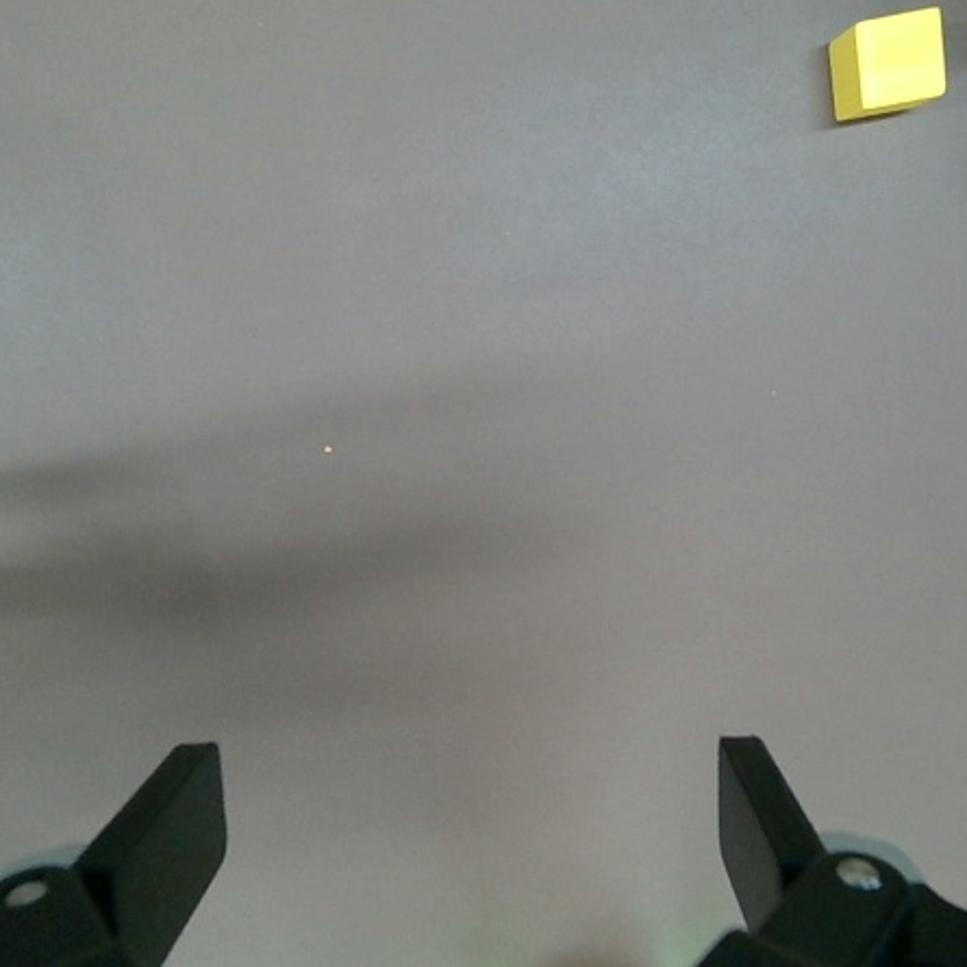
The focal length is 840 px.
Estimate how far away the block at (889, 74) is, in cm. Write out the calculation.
Real size ≈ 5.4 cm
Endpoints: (879, 19), (896, 112)
Size in the image = √((896 - 879)² + (112 - 19)²) = 95 px
Depth = focal length · real size / size in the image = 840 · 5.4 / 95 = 47.7 cm
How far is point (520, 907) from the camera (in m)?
0.656
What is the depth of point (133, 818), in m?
0.132
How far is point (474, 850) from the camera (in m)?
0.647
